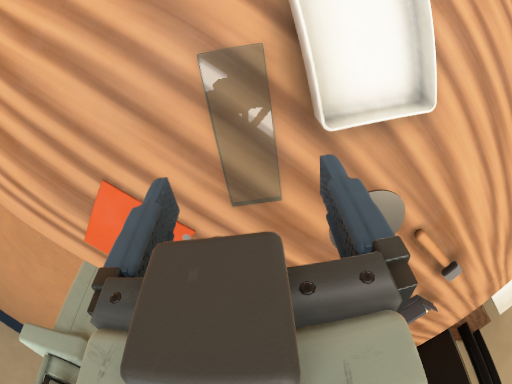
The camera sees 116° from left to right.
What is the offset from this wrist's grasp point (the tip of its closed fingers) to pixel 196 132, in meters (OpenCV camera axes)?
(-0.050, -0.052, 0.072)

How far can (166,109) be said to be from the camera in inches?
8.47

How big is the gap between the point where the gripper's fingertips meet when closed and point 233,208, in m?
0.129

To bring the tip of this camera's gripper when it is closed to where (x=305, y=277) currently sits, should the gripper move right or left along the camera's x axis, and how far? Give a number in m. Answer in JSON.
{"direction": "right", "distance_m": 0.021}

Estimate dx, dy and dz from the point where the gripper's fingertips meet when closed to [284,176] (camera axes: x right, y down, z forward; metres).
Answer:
(0.037, -0.011, 0.104)

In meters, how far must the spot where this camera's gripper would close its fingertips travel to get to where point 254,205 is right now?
0.126

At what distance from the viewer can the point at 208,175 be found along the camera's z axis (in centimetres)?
25.8

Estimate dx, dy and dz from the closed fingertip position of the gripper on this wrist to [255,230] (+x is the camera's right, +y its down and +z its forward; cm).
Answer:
(0.6, 5.2, 14.7)

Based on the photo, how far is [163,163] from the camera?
24.7 centimetres

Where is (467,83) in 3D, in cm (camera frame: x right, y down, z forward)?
(24.0, -12.3, 19.6)

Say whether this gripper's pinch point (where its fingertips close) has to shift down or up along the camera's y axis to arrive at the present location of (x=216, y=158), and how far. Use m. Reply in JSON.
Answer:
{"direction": "up", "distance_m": 0.029}

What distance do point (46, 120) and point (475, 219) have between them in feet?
2.109

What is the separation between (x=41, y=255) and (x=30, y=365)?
485.0 cm

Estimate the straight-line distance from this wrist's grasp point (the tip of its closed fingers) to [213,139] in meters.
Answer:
0.096

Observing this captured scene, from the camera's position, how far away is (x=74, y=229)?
299mm

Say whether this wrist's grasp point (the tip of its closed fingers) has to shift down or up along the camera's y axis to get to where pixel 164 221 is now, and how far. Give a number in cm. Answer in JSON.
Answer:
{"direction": "down", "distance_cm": 2.2}

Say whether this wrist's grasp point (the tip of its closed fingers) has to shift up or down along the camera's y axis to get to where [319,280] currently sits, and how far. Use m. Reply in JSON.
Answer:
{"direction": "down", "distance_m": 0.030}

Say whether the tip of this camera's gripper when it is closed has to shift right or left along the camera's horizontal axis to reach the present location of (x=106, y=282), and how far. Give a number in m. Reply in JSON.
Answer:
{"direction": "left", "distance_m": 0.046}

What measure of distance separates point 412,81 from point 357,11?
0.088m

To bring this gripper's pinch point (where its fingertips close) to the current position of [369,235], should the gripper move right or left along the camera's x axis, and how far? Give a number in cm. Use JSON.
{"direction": "right", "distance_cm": 5.1}
